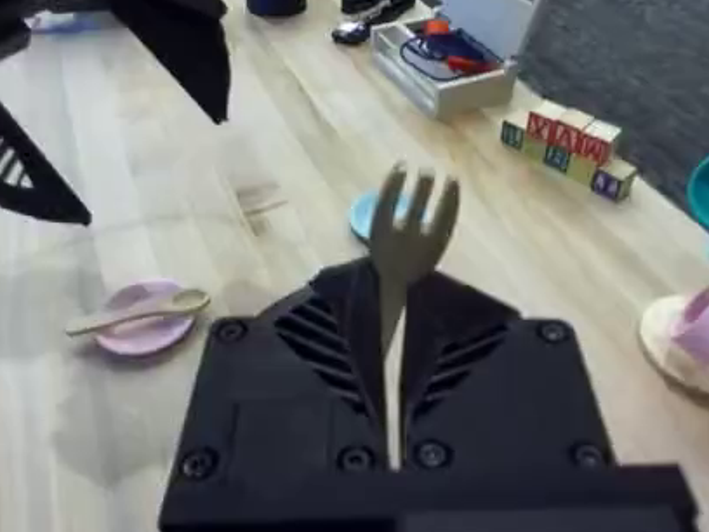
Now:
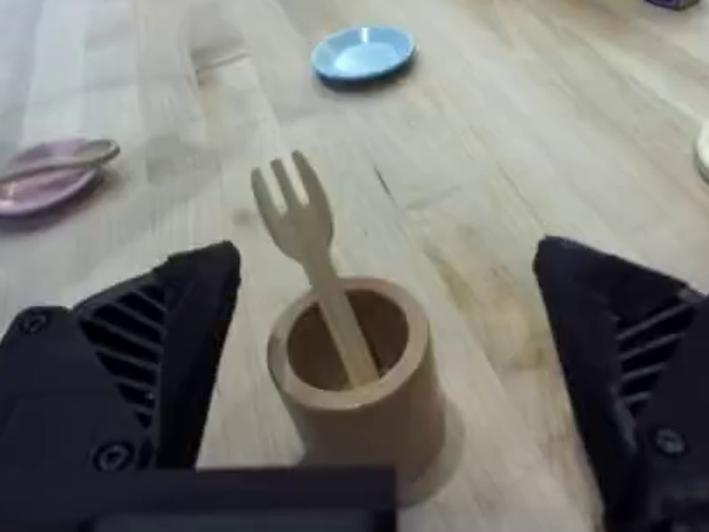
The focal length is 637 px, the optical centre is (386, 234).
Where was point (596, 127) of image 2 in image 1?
[571, 306]
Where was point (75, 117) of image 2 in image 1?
[147, 252]
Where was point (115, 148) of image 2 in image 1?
[207, 299]
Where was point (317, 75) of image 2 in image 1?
[354, 234]
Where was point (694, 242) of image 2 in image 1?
[643, 407]
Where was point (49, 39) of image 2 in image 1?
[90, 157]
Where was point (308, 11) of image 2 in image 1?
[329, 159]
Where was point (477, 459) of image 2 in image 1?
out of view
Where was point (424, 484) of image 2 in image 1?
out of view
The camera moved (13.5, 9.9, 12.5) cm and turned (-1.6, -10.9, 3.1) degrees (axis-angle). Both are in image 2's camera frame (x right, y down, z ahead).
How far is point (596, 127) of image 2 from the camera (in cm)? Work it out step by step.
Same point in image 1: (571, 306)
Lens distortion: small
With the camera's turn undone = (571, 306) rotated by (1.6, 10.9, -3.1) degrees = (715, 279)
Shift in y = 279 - 127 = 152 px
Pixels from centre = 279 - 234 = 45 px
Depth = (focal length * move down - pixels from centre * move ahead) / shift = (637 * 9.9 - 45 * 12.5) / 152 = (6306.3 - 562.5) / 152 = 5743.8 / 152 = 37.8 cm
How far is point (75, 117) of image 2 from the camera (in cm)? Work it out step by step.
Same point in image 1: (147, 252)
Lens distortion: small
With the camera's turn undone = (147, 252) rotated by (1.6, 10.9, -3.1) degrees = (278, 243)
Shift in x = 278 - 75 = 203 px
Pixels from centre = 278 - 386 = -108 px
Depth = (focal length * move right - pixels from centre * move ahead) / shift = (637 * 13.5 - (-108) * 12.5) / 203 = (8599.5 - (-1350)) / 203 = 9949.5 / 203 = 49.0 cm
